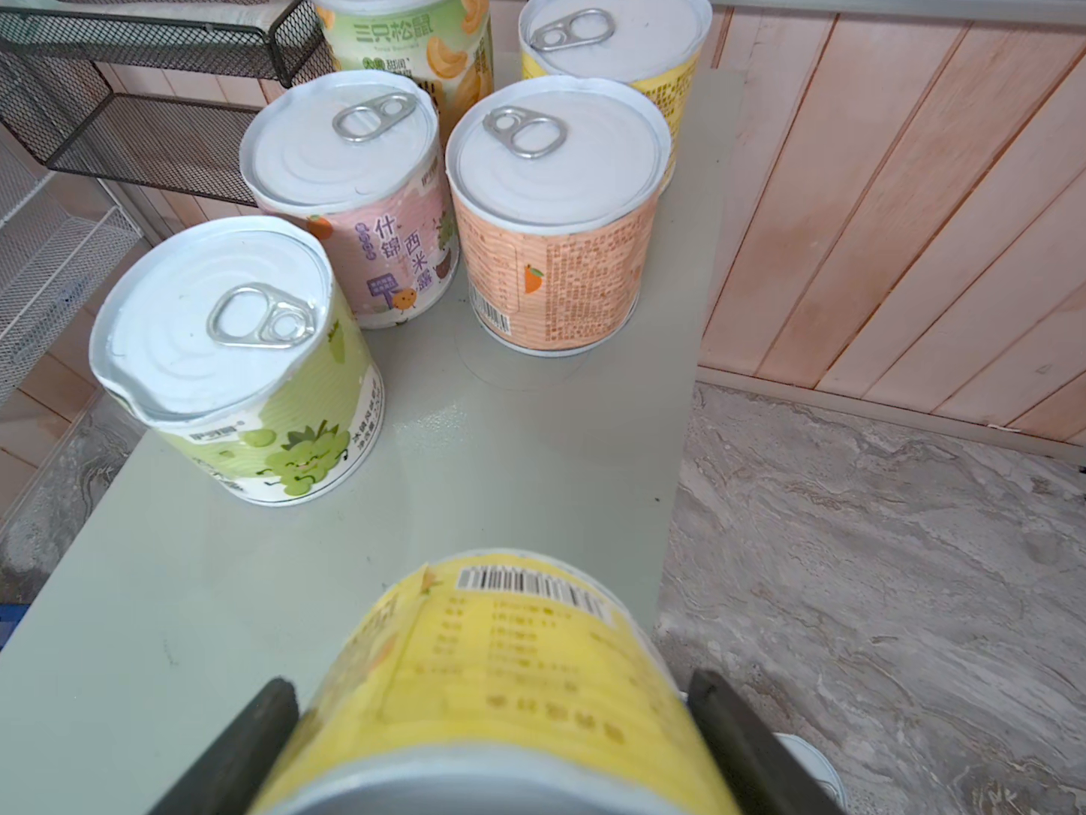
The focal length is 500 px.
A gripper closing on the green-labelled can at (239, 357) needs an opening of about 67 millimeters.
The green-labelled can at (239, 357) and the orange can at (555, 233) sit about 100 millimeters from each other.
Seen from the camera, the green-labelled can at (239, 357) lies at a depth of 147 millimeters.
